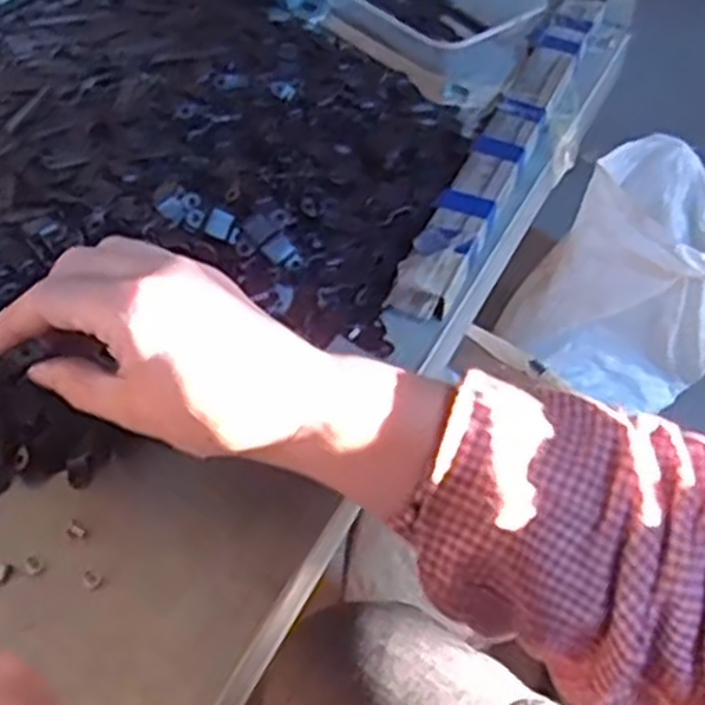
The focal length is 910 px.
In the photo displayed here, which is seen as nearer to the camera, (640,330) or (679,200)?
(679,200)

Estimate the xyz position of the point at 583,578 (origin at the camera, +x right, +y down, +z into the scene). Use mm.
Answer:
(90, 87, 351)

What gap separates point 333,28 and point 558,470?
1.385 feet

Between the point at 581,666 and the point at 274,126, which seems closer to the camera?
the point at 581,666

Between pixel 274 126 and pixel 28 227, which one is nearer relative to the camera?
pixel 28 227

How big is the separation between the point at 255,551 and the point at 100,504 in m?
0.075

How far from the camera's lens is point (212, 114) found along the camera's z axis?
57.4 cm

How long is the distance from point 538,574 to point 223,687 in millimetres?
128

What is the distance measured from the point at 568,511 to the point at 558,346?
993 mm

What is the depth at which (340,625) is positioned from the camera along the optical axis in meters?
0.575

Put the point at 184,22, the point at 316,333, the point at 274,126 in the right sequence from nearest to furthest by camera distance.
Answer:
the point at 316,333
the point at 274,126
the point at 184,22

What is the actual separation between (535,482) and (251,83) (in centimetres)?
35.9

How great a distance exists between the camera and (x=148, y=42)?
0.630m

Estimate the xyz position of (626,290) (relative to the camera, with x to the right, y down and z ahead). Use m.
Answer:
(0.365, -0.083, 1.190)

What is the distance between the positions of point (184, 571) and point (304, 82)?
1.151 ft

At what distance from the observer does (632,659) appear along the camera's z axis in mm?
346

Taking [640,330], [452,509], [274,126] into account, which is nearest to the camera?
[452,509]

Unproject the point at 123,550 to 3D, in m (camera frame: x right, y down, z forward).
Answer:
(-0.097, 0.084, 0.400)

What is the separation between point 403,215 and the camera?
1.689 feet

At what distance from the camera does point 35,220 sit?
0.493 meters

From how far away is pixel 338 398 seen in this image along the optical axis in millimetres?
365

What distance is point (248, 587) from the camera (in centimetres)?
38.4

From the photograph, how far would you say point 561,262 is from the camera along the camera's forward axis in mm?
1267
